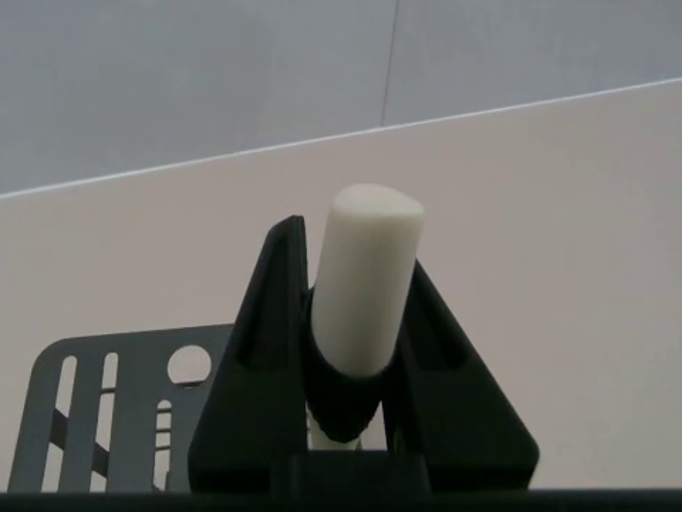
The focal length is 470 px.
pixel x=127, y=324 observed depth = 412 millimeters
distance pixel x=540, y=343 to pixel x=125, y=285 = 399 millimeters
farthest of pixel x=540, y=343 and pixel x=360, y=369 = Pixel x=540, y=343
